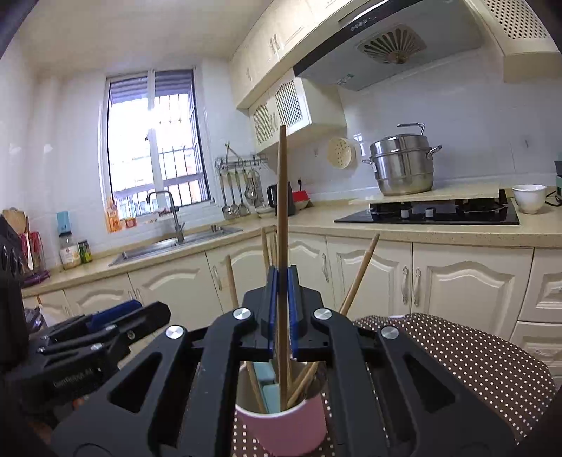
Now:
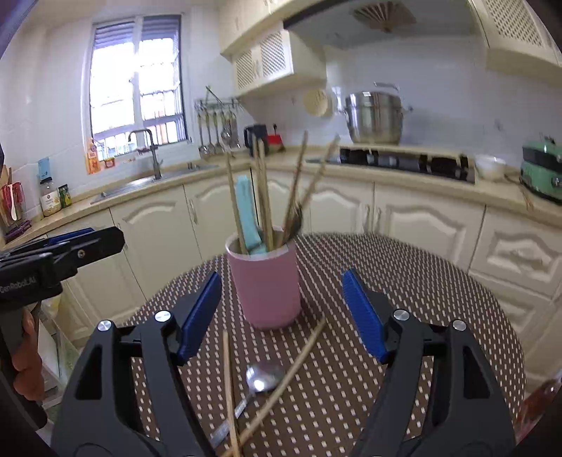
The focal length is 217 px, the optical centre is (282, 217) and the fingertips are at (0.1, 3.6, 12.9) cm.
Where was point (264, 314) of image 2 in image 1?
[285, 449]
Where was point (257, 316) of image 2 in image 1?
[278, 452]
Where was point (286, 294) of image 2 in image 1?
[309, 430]
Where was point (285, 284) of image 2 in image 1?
[307, 426]
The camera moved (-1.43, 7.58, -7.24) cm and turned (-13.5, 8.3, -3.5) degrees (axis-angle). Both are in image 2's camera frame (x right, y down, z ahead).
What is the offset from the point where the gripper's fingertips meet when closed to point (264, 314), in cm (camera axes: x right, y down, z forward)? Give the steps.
In image 1: (285, 449)
Lens distortion: too large to triangulate
Depth ≈ 23.7 cm
Right of the camera ≈ -2.1 cm
Down from the camera ≈ 11.5 cm
Offset = (right, down, depth) − fingertips = (-2.1, 11.5, 23.7) − (0.1, 3.6, 12.9) = (-2.2, 7.9, 10.8) cm
Between the fingers? no
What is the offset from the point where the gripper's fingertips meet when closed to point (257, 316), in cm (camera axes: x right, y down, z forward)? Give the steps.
In image 1: (278, 452)
Lens distortion: too large to triangulate
Depth ≈ 24.0 cm
Right of the camera ≈ -2.9 cm
Down from the camera ≈ 12.0 cm
Offset = (right, down, depth) − fingertips = (-2.9, 12.0, 24.0) − (0.1, 3.6, 12.9) = (-3.0, 8.4, 11.1) cm
Between the fingers? no
